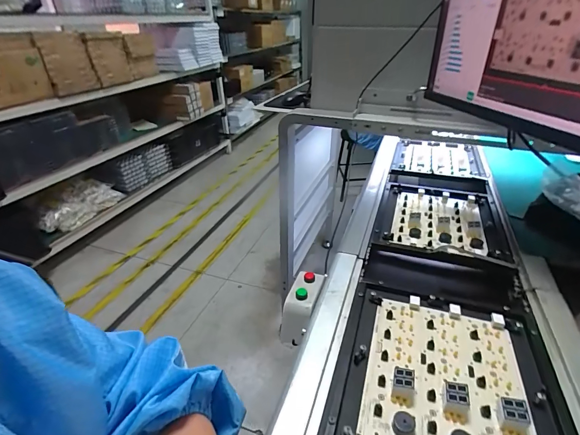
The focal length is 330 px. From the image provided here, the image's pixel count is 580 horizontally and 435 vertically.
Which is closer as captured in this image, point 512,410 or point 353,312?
point 512,410

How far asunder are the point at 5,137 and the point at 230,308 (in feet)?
3.95

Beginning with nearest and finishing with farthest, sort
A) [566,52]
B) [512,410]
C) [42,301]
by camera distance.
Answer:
[42,301]
[512,410]
[566,52]

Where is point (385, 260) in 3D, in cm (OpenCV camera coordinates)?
(21.5, 9.7, 74.0)

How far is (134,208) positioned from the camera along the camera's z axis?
216.3cm

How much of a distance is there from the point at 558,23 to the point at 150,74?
81.90 inches

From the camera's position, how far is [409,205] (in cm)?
74.6

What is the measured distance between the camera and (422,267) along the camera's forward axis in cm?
73.5

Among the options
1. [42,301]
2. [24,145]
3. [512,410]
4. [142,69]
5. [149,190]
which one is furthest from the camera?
[149,190]

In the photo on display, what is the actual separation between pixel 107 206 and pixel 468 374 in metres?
2.11

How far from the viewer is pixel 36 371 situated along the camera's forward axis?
0.707 feet

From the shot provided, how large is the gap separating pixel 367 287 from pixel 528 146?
1.809 ft

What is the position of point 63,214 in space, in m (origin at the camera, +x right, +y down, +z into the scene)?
(-1.235, -0.015, 1.785)

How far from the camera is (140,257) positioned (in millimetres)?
1876

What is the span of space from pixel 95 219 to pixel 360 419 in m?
1.99

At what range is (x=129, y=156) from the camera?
7.100 feet

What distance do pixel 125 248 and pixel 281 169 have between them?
1.31 m

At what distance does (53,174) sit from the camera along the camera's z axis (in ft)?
5.26

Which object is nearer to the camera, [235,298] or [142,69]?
[235,298]

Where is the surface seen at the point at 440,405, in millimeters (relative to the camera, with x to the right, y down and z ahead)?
(160, 201, 349)

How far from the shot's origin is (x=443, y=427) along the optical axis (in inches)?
13.07

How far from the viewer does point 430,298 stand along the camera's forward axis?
1.557 ft

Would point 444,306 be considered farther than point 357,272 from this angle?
No
